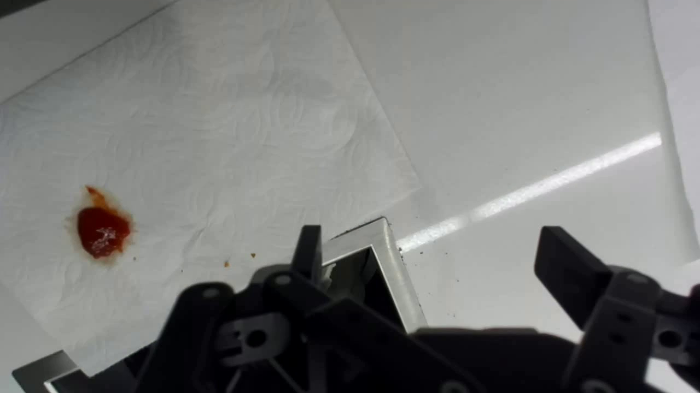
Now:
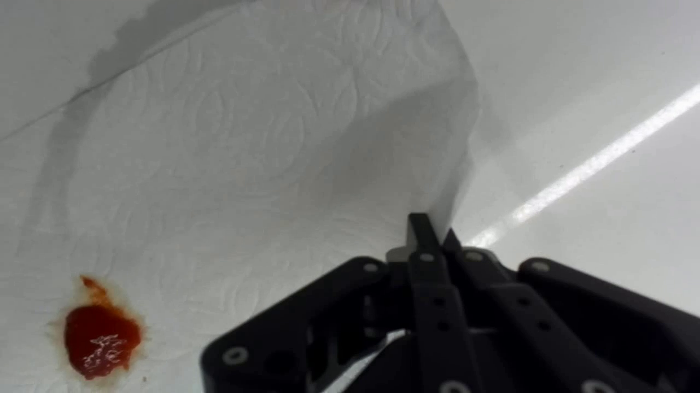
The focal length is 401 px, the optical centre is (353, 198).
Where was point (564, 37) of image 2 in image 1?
[527, 84]
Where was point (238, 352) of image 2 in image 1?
on the gripper
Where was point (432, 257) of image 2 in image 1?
on the gripper
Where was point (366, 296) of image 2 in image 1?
on the gripper
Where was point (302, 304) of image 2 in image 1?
on the gripper
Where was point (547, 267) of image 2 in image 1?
on the gripper
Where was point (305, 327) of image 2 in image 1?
on the gripper
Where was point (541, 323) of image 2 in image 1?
on the gripper
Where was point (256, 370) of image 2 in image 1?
on the gripper
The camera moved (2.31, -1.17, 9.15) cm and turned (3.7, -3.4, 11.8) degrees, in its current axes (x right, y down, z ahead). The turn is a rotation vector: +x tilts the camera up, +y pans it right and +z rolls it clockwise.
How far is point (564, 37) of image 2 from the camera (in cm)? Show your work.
In image 1: (527, 84)
Lens distortion: small
Without the rotation = (527, 84) rotated by (-3.7, 3.4, -11.8) degrees = (527, 73)
Parallax in x = 527 − 564 = -37 px
Pixels from centre = 527 − 353 = 174 px
Depth = (focal length × move right − pixels from centre × move ahead) / parallax = (401 × 2.31 − 174 × 9.15) / (-37) = (926.31 − 1592.1) / (-37) = -665.79 / (-37) = 18.0 cm
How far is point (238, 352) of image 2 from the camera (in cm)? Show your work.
In image 1: it moves with the camera, so can't triangulate
Estimated depth ≈ 8.6 cm
